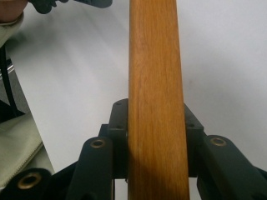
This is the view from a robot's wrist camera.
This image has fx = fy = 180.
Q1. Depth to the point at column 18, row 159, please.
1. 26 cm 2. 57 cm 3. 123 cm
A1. 1

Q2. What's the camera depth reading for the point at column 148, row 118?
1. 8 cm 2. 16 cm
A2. 1

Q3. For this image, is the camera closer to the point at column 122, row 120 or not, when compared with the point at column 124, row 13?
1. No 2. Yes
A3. 2

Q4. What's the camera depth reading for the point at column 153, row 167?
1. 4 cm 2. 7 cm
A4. 2

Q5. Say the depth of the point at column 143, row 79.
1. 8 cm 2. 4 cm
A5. 1

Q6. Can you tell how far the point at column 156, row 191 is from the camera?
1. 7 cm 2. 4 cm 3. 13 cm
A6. 1

